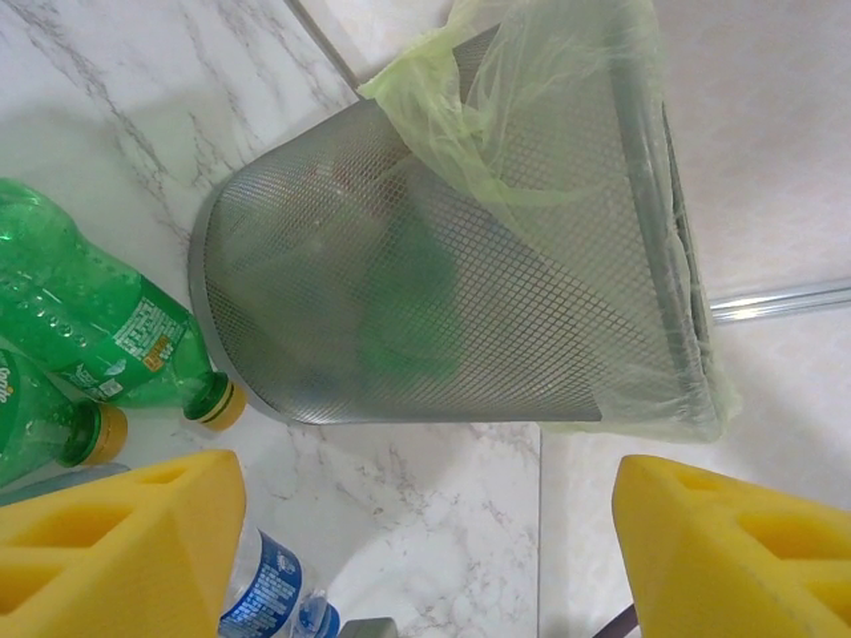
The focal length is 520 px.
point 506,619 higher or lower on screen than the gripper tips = lower
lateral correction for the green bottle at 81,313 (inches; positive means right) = -6
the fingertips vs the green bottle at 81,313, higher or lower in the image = lower
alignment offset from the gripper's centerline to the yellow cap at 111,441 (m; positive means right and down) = [-0.15, 0.10]
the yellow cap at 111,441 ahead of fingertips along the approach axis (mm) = 116
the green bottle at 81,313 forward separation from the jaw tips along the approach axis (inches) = 5
